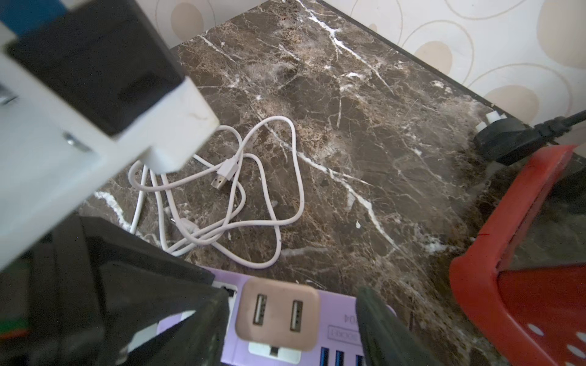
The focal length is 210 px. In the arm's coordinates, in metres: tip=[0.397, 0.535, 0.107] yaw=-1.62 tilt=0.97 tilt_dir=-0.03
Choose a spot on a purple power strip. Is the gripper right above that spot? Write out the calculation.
Purple power strip: at (336, 349)
Where the gripper would land: (295, 300)
Gap right in the image ≈ 0.027 m
Gap up in the image ≈ -0.026 m
Image right, in the arm's axes = (cos(yaw), sin(yaw)) = (cos(-1.62), sin(-1.62)) = (-0.049, -0.999)
Image up, in the arm's axes = (-sin(yaw), cos(yaw)) = (0.999, -0.049)
Move = gap right × image right + gap up × image up = 0.027 × (-0.049, -0.999) + (-0.026) × (0.999, -0.049) = (-0.027, -0.026) m
Target = tip + move = (0.397, 0.535) + (-0.027, -0.026) = (0.370, 0.509) m
Distance to move = √((-0.027)² + (-0.026)²) = 0.037 m
Lined up (within 0.02 m)? 0.037 ≥ 0.02, so no
